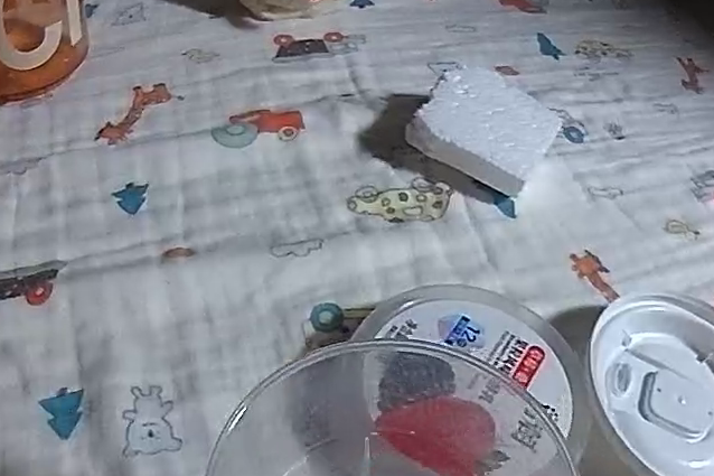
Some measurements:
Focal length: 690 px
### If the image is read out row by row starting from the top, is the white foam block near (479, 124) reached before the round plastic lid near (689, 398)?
Yes

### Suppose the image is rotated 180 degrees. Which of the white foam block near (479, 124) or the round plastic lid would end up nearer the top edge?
The round plastic lid

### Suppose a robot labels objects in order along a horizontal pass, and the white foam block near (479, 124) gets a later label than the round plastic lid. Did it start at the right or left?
Right

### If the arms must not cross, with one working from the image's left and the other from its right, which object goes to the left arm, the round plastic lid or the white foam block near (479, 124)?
The white foam block

